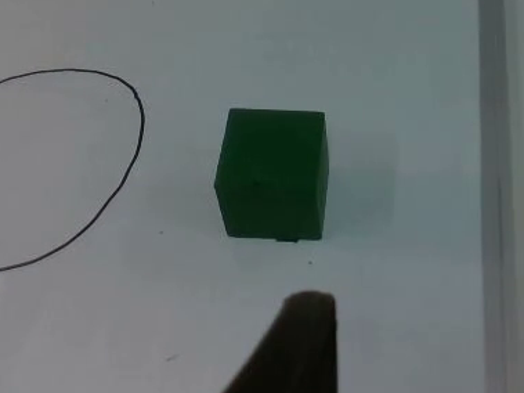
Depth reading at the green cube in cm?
40.4 centimetres
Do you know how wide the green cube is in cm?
5.7 centimetres
